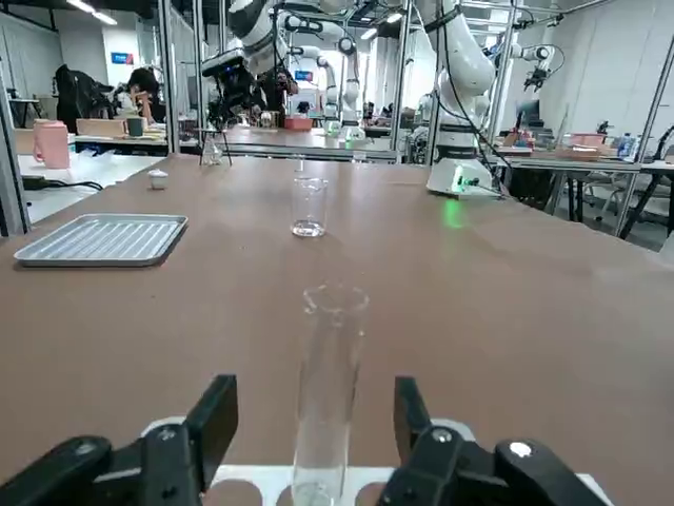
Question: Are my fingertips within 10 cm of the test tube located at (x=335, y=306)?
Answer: yes

